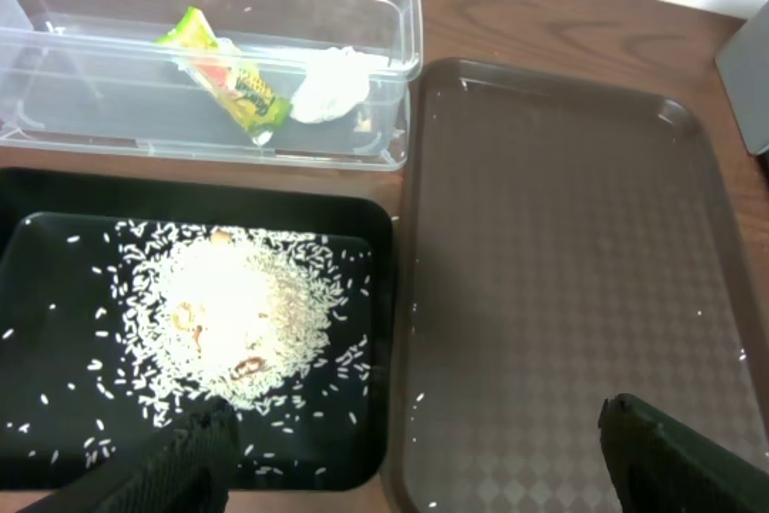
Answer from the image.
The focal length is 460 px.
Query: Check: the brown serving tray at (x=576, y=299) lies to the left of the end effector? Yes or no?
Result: No
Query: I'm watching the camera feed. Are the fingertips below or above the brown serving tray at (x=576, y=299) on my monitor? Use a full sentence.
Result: The fingertips appear below the brown serving tray at (x=576, y=299) in the shot.
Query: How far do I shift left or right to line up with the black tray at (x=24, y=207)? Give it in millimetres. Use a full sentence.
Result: I need to move sideways to line up with the black tray at (x=24, y=207), and the move is 271 mm left.
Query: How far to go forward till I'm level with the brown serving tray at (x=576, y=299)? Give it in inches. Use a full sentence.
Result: The approach-axis offset between the TCP and the brown serving tray at (x=576, y=299) is 10 in.
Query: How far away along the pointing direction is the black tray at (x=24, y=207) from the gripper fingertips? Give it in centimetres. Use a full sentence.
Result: Along where the gripper points, the separation between its tips and the black tray at (x=24, y=207) is 23 cm.
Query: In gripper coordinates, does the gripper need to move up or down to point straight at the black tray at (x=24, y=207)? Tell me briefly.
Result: Shift down.
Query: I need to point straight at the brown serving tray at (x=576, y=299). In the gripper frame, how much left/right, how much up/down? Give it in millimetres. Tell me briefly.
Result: Go 126 mm right and 119 mm down.
